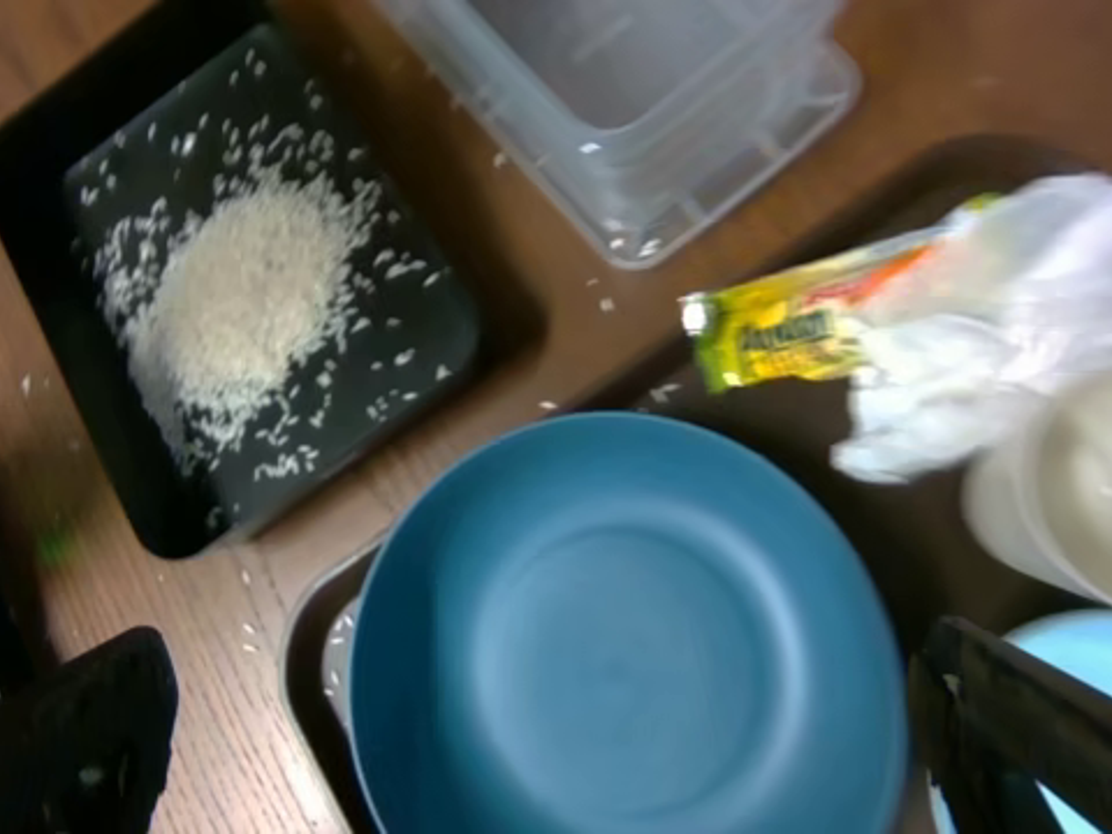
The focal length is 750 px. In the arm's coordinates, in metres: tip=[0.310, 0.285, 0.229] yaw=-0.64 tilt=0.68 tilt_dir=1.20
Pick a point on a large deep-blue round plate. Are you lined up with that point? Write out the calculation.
Large deep-blue round plate: at (626, 672)
Going straight down, the gripper lands at: (645, 617)
Error right in the picture ≈ -0.009 m
Error up in the picture ≈ -0.023 m
Picture right, in the arm's axes = (cos(yaw), sin(yaw)) = (cos(-0.64), sin(-0.64)) = (0.802, -0.597)
Picture up, in the arm's axes = (-sin(yaw), cos(yaw)) = (0.597, 0.802)
Move = error right · picture right + error up · picture up = -0.009 · (0.802, -0.597) + (-0.023) · (0.597, 0.802) = (-0.021, -0.013) m
Target = tip + move = (0.310, 0.285) + (-0.021, -0.013) = (0.289, 0.272) m
Length of the move = √((-0.021)² + (-0.013)²) = 0.025 m
Lined up (within 0.02 m)? 0.025 ≥ 0.02, so no
